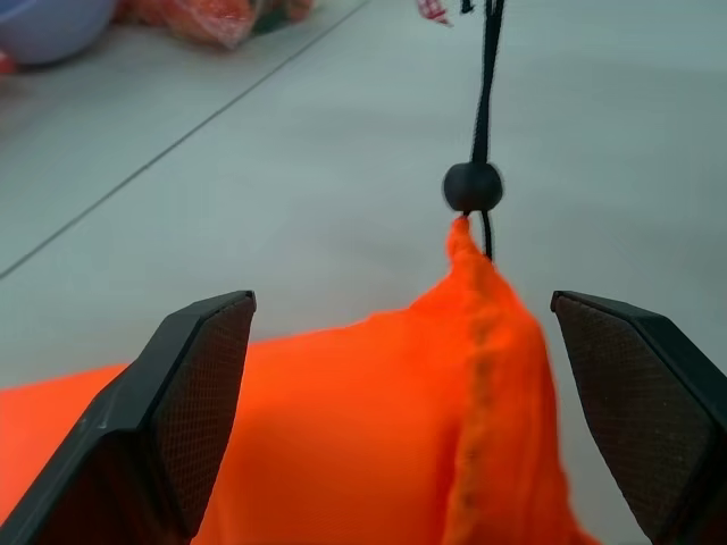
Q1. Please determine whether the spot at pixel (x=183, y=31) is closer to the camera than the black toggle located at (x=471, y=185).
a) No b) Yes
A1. a

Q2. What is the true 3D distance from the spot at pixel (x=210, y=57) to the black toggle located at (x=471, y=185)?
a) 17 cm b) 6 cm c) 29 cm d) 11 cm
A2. c

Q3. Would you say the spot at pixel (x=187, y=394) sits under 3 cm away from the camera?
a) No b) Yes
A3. a

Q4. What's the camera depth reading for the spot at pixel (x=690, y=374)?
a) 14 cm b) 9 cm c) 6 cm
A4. c

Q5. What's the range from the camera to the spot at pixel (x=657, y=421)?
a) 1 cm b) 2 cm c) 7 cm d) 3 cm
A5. c

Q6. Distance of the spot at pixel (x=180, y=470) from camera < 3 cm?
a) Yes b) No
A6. b

